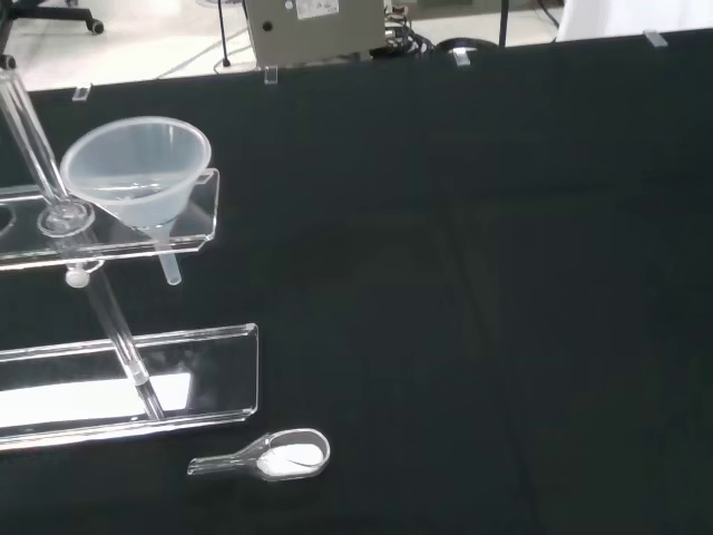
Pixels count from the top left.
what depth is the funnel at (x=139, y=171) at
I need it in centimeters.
46.3 cm
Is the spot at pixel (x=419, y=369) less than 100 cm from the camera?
yes
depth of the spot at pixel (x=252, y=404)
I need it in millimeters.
561 mm
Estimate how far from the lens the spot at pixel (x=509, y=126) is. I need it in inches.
33.2 in
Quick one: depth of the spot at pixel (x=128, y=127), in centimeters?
45.5 cm
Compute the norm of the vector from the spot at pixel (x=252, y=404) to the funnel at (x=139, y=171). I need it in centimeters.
21.2 cm
